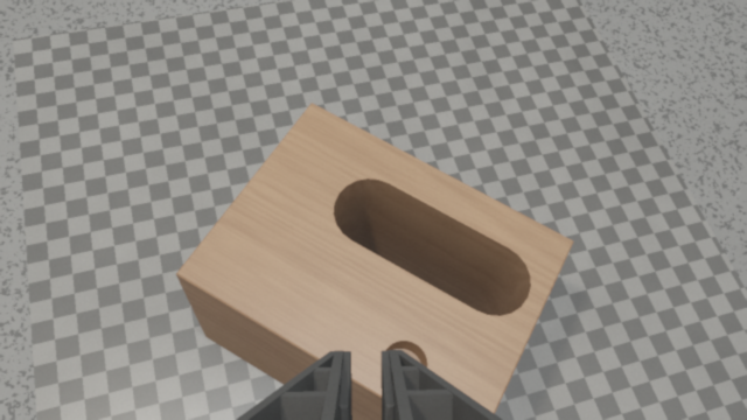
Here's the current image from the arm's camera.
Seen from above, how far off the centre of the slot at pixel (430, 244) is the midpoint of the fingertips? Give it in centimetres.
7

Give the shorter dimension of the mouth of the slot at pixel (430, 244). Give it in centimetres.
3

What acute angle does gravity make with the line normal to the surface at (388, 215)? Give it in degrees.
90

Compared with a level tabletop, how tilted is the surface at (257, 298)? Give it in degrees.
0

